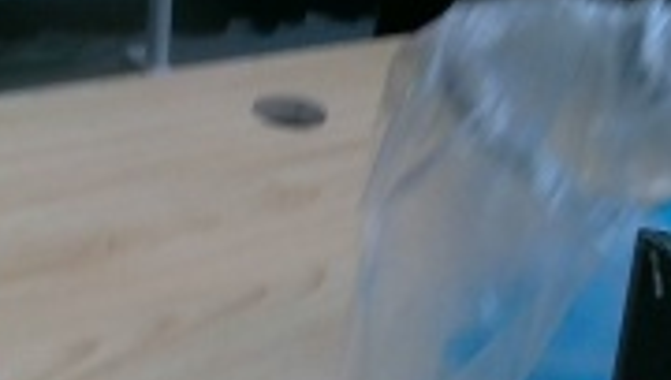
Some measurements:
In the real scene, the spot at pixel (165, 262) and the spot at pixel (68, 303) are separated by 2.1 inches, point to point.
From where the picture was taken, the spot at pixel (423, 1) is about 63.7 inches away.
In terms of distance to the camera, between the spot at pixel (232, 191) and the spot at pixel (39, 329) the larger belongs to the spot at pixel (232, 191).
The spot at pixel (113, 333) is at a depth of 12.8 inches.
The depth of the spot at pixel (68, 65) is 80.7 inches.
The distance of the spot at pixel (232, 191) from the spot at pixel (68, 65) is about 69.5 inches.
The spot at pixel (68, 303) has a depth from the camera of 13.2 inches.
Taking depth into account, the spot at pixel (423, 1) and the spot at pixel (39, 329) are 54.9 inches apart.
